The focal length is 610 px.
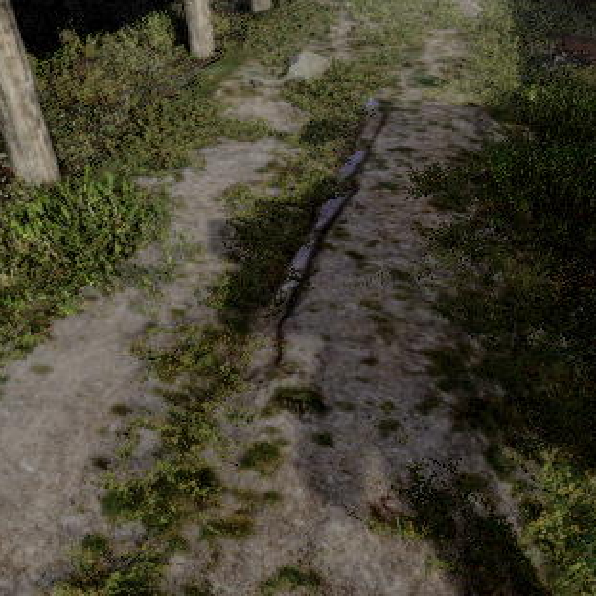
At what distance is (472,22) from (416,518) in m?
9.47

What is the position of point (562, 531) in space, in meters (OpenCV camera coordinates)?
(1.44, 1.24, 3.46)

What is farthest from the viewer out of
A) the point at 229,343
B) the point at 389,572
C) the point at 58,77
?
the point at 58,77

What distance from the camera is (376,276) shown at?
5051 millimetres

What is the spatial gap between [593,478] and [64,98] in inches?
292

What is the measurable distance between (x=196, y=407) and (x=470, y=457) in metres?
1.69

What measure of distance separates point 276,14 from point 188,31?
2.08m

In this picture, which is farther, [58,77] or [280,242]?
[58,77]

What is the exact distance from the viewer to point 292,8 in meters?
10.8

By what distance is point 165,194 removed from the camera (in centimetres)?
570

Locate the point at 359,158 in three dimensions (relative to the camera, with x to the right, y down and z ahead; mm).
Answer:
(691, -1581, 6675)

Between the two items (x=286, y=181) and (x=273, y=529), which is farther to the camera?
(x=286, y=181)

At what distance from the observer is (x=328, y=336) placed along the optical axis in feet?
14.9

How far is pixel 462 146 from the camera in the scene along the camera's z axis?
686 centimetres

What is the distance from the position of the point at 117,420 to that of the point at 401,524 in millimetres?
1775

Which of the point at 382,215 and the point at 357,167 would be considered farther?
the point at 357,167

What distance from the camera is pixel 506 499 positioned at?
3552 mm

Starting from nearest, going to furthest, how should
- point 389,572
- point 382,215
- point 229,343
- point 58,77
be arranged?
point 389,572 < point 229,343 < point 382,215 < point 58,77

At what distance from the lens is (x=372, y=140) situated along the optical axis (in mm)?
6999

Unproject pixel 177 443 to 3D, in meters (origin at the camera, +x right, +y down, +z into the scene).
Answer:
(-0.70, 0.83, 3.83)

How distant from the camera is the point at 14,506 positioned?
348 centimetres

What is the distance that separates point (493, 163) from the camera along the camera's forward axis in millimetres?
5992

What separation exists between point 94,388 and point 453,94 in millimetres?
6212
